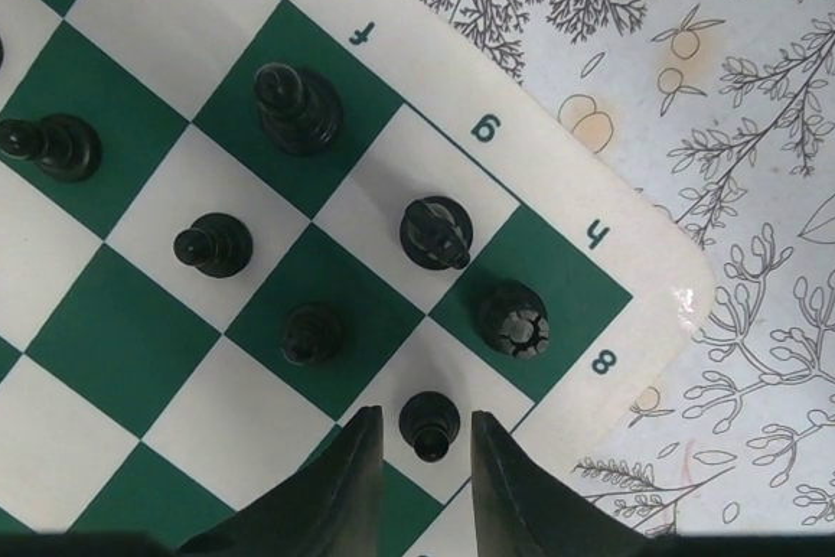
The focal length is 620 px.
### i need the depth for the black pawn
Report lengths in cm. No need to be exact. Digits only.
16

